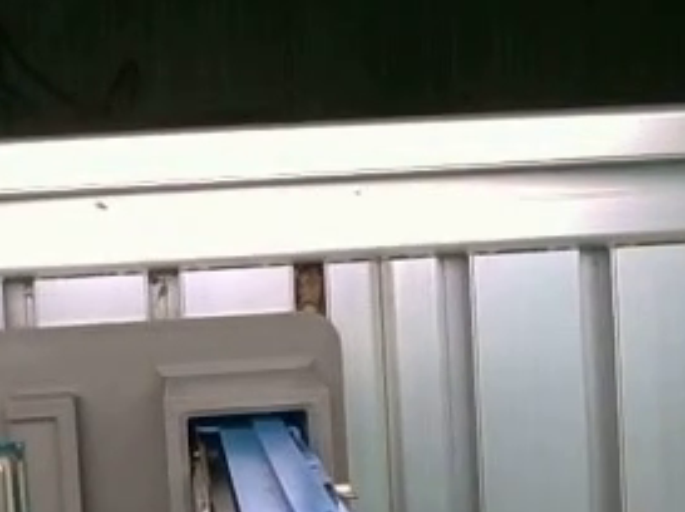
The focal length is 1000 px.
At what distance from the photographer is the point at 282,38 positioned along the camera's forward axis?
1111mm

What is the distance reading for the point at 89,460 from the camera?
0.258m

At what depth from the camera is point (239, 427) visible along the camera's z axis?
231 mm

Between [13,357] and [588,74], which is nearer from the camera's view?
[13,357]

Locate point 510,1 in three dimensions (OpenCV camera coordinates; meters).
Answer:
(0.187, -0.289, 1.152)

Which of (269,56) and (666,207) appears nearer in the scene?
(666,207)

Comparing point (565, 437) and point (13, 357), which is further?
point (565, 437)

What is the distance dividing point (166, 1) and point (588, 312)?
0.896 m

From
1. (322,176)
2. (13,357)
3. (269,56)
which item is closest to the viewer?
(13,357)

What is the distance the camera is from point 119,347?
0.261m

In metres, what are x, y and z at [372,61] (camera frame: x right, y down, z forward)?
(0.031, -0.219, 1.128)

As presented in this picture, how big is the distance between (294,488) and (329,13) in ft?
3.255

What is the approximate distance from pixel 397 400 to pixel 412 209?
0.053m

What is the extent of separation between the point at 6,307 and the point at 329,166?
97mm

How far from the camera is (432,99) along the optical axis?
1140 millimetres

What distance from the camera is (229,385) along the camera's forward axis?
247mm

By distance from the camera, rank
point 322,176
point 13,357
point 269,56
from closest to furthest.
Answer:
point 13,357
point 322,176
point 269,56

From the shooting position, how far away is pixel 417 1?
113.5 cm

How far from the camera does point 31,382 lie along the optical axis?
0.841 feet

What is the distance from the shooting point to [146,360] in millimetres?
262

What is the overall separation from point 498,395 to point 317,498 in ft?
0.399

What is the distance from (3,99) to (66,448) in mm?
897

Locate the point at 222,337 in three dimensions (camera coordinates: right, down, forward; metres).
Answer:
(-0.033, 0.022, 0.266)
